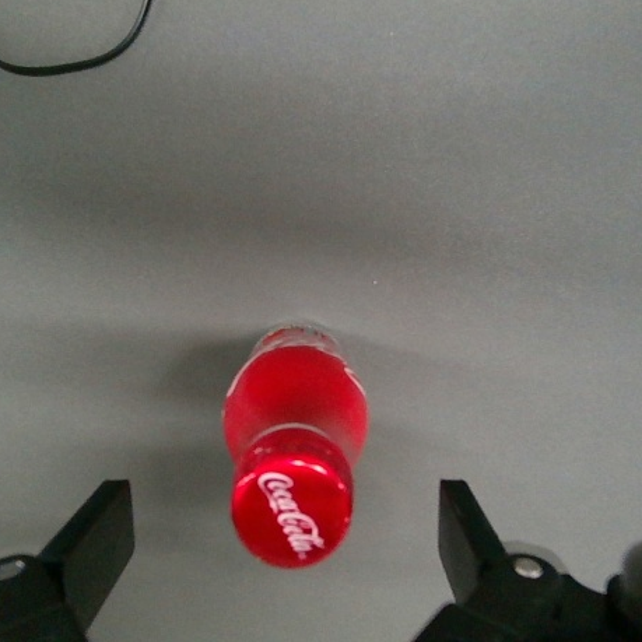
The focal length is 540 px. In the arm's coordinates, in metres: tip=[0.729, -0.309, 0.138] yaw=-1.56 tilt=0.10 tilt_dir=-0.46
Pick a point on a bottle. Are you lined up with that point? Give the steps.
Bottle: at (295, 397)
Where the gripper would land: (278, 492)
Gap right in the image ≈ 0.005 m
Gap up in the image ≈ 0.029 m
Image right, in the arm's axes = (cos(yaw), sin(yaw)) = (cos(-1.56), sin(-1.56)) = (0.011, -1.000)
Image up, in the arm's axes = (-sin(yaw), cos(yaw)) = (1.000, 0.011)
Move = gap right × image right + gap up × image up = 0.005 × (0.011, -1.000) + 0.029 × (1.000, 0.011) = (0.029, -0.005) m
Target = tip + move = (0.729, -0.309) + (0.029, -0.005) = (0.758, -0.314) m
Length of the move = √(0.029² + (-0.005)²) = 0.029 m
Lined up (within 0.02 m)? 0.029 ≥ 0.02, so no
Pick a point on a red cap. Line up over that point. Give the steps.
Red cap: at (294, 511)
Where the gripper would land: (278, 492)
Gap right in the image ≈ 0.004 m
Gap up in the image ≈ 0.016 m (measured parallel to the ground, though from here the point appears below the landing spot)
Image right, in the arm's axes = (cos(yaw), sin(yaw)) = (cos(-1.56), sin(-1.56)) = (0.011, -1.000)
Image up, in the arm's axes = (-sin(yaw), cos(yaw)) = (1.000, 0.011)
Move = gap right × image right + gap up × image up = 0.004 × (0.011, -1.000) + 0.016 × (1.000, 0.011) = (0.016, -0.004) m
Target = tip + move = (0.729, -0.309) + (0.016, -0.004) = (0.745, -0.313) m
Length of the move = √(0.016² + (-0.004)²) = 0.016 m
Already lined up (within 0.02 m)? 0.016 < 0.02, so yes
